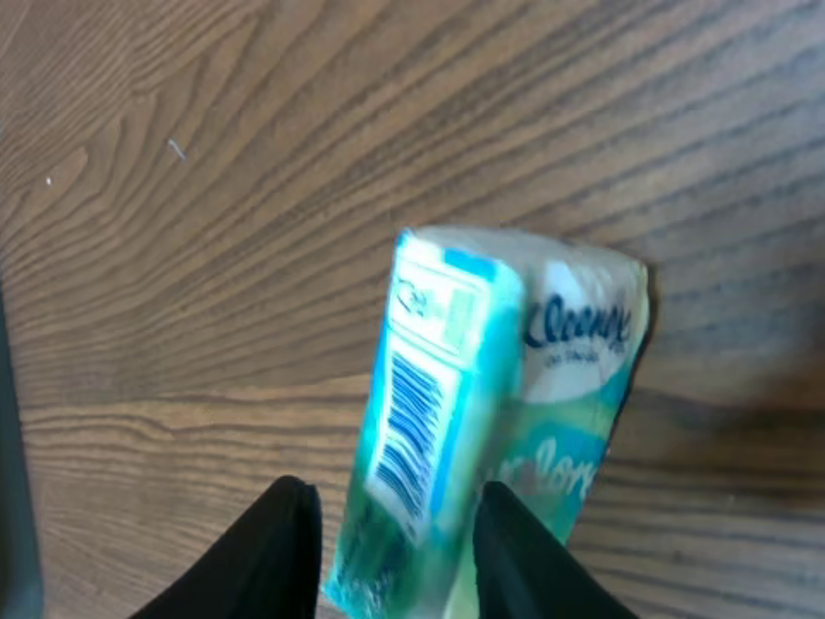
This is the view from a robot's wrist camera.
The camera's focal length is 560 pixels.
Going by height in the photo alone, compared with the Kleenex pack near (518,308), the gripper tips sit lower.
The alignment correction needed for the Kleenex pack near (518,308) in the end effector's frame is 1.9 cm to the right and 3.8 cm up.
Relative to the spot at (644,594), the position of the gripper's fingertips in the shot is higher.
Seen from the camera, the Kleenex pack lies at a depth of 7.9 cm.
